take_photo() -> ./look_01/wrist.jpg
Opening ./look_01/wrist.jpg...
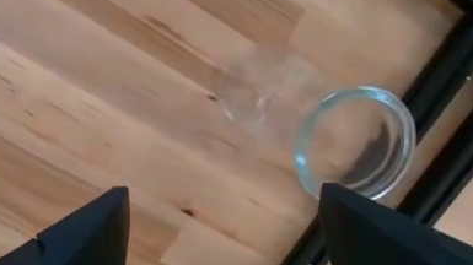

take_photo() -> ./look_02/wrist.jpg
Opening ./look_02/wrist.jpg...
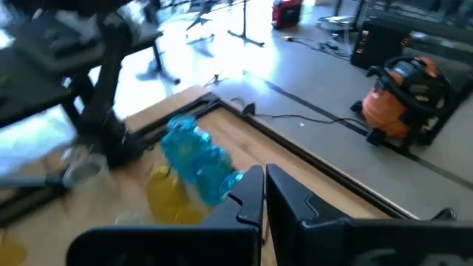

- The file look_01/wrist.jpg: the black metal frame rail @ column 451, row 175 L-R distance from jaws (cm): right: 18.8
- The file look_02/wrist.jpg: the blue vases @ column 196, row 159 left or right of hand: left
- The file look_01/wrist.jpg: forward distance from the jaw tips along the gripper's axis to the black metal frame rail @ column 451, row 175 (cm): 17.4
